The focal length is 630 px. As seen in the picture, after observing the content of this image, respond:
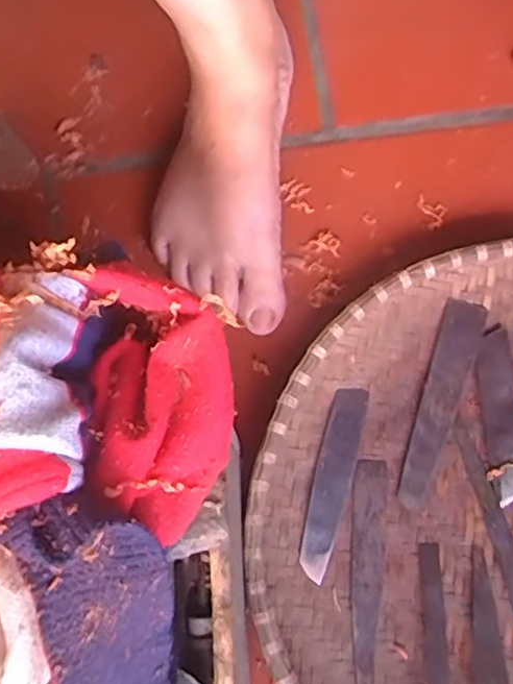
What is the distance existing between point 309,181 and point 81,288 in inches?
8.36

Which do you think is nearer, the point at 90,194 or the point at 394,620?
the point at 394,620

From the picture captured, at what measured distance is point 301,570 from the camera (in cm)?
35.3

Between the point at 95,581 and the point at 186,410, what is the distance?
0.225 ft

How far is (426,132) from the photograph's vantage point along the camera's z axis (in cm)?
43.6

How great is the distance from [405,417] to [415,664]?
13.8 centimetres

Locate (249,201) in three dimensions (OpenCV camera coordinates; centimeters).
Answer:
(-0.4, -8.3, 38.0)

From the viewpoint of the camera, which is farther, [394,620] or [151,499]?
[394,620]

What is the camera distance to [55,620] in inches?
8.55

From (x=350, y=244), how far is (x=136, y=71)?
19.7cm

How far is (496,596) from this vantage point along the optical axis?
339 millimetres

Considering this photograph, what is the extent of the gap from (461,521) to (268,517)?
0.113m

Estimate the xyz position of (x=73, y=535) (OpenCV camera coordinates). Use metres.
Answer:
(-0.058, 0.062, 0.202)

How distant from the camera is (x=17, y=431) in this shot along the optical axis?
207 mm

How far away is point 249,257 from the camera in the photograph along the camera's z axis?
0.384 meters

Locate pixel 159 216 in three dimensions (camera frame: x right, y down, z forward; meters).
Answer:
(-0.061, -0.079, 0.407)

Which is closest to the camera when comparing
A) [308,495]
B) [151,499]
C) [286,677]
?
[151,499]

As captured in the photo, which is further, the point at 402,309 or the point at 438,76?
the point at 438,76

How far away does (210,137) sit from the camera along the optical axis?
14.90 inches

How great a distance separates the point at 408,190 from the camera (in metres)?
0.422

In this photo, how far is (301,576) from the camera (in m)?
0.353

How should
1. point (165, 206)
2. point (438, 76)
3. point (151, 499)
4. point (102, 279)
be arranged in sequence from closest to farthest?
point (151, 499) < point (102, 279) < point (165, 206) < point (438, 76)

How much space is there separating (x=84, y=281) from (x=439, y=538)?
0.243 metres
